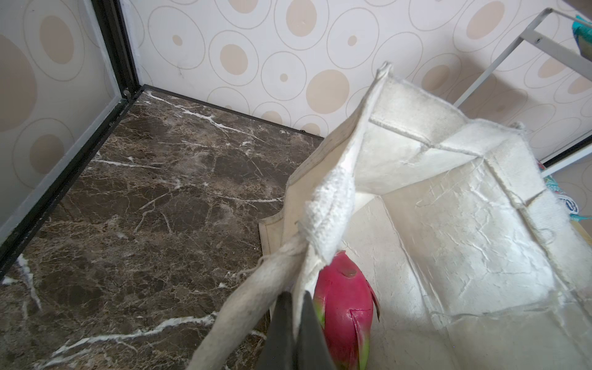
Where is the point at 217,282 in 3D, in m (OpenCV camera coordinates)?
(-0.106, 0.126, 0.288)

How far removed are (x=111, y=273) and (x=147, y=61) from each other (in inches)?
16.10

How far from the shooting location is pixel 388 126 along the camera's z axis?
0.482ft

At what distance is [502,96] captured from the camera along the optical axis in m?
0.517

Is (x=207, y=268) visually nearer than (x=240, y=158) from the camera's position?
Yes

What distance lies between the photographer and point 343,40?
42.3 centimetres

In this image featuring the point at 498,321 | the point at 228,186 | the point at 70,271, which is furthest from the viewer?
the point at 228,186

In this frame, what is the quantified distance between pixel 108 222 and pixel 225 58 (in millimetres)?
360

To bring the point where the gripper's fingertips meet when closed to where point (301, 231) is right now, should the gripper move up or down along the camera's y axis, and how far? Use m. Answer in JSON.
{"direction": "up", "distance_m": 0.034}

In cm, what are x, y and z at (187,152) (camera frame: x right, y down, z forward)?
(-20.1, -5.9, 39.0)

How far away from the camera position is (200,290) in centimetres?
27.6

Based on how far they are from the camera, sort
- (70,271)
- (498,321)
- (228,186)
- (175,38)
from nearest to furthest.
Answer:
(498,321), (70,271), (228,186), (175,38)

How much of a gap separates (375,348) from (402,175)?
0.739 feet

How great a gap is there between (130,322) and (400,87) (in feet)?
1.121

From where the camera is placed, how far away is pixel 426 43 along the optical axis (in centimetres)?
42.7

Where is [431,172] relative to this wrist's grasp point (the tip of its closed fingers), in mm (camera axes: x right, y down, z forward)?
(142, -64, 116)

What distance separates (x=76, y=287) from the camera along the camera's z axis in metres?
0.238

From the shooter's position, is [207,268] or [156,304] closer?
[156,304]

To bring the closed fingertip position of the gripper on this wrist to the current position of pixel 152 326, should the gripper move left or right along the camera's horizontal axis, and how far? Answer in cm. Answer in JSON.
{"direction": "left", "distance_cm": 16.5}

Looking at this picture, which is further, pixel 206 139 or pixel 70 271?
pixel 206 139

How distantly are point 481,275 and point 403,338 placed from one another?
0.125 meters

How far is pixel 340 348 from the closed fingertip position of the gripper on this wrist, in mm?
203

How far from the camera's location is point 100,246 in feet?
0.874

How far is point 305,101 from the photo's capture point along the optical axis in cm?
52.1

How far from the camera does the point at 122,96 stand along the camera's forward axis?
463 mm

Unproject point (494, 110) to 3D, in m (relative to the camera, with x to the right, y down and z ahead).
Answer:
(0.534, -0.186, 0.546)

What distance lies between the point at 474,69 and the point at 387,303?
0.520 metres
